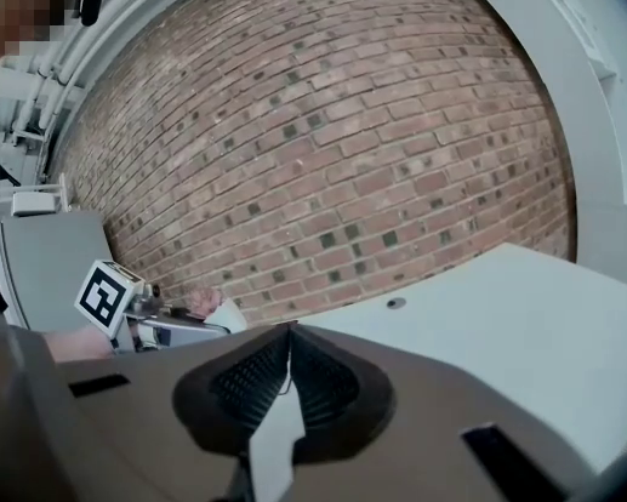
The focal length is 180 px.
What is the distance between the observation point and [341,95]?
0.434m

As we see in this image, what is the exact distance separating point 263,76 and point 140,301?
68.4cm

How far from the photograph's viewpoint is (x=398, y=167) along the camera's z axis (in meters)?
0.481

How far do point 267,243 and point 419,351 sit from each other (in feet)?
1.610

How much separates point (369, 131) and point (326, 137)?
127 mm

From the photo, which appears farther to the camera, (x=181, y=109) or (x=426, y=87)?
(x=181, y=109)

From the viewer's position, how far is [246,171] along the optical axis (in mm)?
514

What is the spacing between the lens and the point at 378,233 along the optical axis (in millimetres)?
534

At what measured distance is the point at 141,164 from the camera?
528 mm

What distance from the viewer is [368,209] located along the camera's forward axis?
51.8 cm

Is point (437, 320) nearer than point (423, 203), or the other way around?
point (437, 320)

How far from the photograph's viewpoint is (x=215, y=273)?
61.6cm

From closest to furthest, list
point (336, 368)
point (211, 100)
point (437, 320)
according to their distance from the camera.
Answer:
point (336, 368), point (437, 320), point (211, 100)

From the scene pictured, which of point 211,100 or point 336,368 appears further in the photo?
point 211,100

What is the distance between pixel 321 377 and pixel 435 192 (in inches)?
23.45

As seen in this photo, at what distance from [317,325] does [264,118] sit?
664mm

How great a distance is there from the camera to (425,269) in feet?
1.808

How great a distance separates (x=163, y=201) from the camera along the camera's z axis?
0.562 metres

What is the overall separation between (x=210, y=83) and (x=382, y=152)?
0.647 meters

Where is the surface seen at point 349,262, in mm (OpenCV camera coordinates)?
(112, 36, 563)

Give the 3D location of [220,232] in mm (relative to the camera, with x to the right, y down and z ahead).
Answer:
(-318, -61, 573)

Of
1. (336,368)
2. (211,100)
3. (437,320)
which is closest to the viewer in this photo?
(336,368)

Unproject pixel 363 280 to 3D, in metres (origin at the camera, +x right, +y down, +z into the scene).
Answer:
(0.157, 0.095, 0.575)
